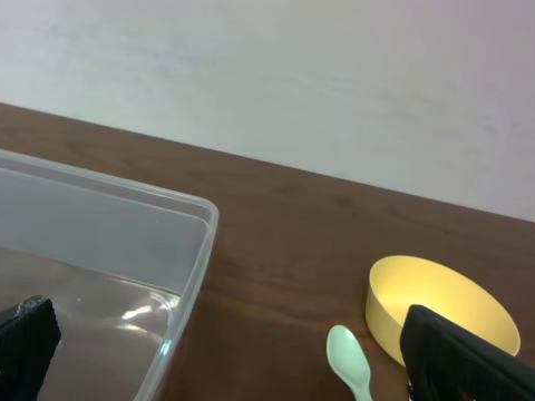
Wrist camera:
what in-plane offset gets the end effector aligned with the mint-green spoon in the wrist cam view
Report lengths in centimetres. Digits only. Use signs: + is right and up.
+9.8, -16.5
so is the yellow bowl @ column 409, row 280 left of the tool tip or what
no
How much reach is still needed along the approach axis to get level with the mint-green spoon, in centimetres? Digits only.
14.4
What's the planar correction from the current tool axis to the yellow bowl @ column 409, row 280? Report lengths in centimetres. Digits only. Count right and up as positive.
+18.4, -15.2
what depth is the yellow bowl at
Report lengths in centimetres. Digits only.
36.0
